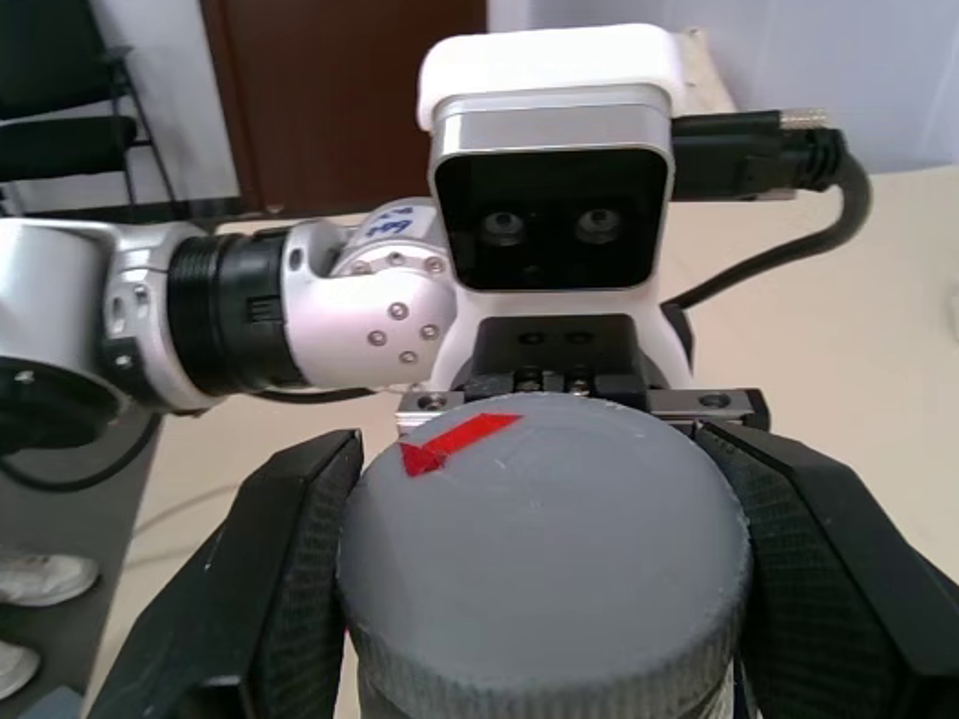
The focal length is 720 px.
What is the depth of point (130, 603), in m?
0.308
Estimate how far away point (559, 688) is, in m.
0.064
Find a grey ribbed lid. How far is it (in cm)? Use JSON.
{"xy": [545, 588], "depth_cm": 7.2}
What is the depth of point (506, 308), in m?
0.163
